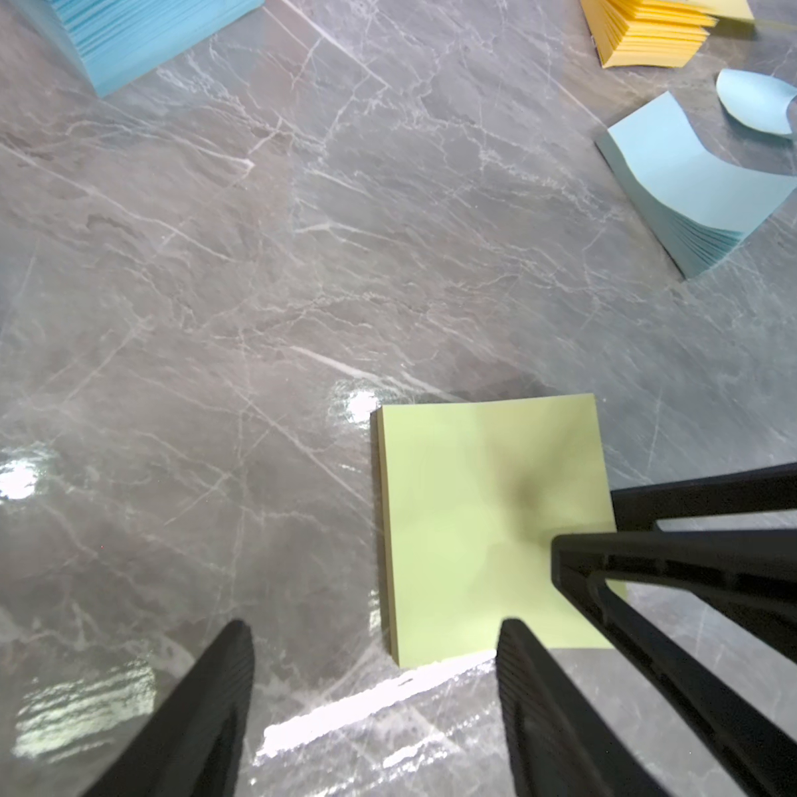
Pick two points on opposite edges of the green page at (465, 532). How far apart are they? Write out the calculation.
Actual span ~ 7.9 cm
Endpoints: (384, 537), (614, 523)
Span in pixels = sqrt((614 - 384)**2 + (537 - 523)**2) = 230 px
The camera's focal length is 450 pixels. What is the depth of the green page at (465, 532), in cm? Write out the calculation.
Distance from the camera = focal length * actual span / span in pixels = 450 * 7.9 / 230 = 15.5 cm
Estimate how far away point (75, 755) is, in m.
0.119
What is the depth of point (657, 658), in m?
0.109
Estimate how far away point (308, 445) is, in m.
0.150
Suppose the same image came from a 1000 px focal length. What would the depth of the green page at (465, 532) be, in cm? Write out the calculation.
Distance from the camera = focal length * actual span / span in pixels = 1000 * 7.9 / 230 = 34.3 cm
